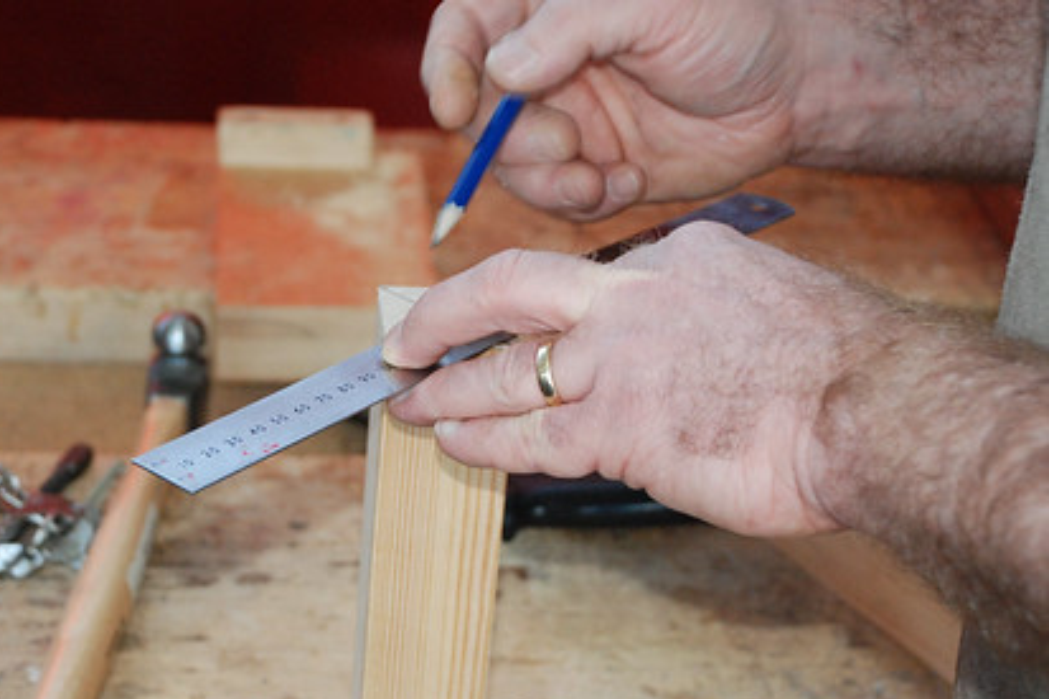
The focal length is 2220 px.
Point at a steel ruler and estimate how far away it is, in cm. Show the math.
Position in the image: (372, 377)
Endpoints: (153, 474), (773, 199)
Size in pixels = √((773 - 153)² + (474 - 199)²) = 678 px
True size ≈ 21.5 cm
Distance = focal length · true size / size in pixels = 2220 · 21.5 / 678 = 70.4 cm
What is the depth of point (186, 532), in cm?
99.3
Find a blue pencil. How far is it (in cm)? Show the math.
Position in the image: (476, 166)
Endpoints: (433, 245), (516, 95)
Size in pixels = √((516 - 433)² + (245 - 95)²) = 171 px
True size ≈ 6.9 cm
Distance = focal length · true size / size in pixels = 2220 · 6.9 / 171 = 89.6 cm
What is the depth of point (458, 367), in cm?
71.6
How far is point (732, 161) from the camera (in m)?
0.980
